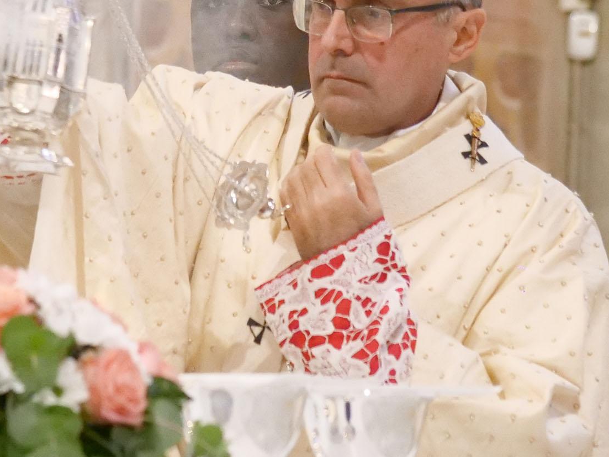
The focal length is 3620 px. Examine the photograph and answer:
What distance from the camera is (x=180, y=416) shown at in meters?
4.09

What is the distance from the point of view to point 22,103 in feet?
15.4

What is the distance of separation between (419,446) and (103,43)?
643cm

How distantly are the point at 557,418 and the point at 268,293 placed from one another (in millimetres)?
569

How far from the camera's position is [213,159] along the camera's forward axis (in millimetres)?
6903

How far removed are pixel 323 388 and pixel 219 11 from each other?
3.79 meters

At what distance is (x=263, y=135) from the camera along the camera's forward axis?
7292 millimetres

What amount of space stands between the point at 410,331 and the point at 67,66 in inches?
66.1

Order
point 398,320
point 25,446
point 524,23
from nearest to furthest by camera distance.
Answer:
point 25,446
point 398,320
point 524,23

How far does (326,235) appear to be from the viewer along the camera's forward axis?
638 cm

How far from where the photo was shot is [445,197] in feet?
23.7

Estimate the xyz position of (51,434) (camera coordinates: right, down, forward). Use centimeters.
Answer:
(-27, 22, 380)

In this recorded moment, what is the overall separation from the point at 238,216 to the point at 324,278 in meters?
0.20

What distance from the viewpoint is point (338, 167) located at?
6469 mm

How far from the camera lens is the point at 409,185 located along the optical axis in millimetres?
7169

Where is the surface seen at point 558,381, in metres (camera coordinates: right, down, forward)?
(0.46, 0.27, 6.52)

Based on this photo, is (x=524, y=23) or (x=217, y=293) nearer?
(x=217, y=293)

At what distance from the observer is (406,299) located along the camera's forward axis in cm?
634

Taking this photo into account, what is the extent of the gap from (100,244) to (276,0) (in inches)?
68.0

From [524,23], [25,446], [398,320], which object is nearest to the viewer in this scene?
[25,446]

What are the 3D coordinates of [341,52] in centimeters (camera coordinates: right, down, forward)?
(7, -33, 688)

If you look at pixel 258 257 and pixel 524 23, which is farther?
pixel 524 23
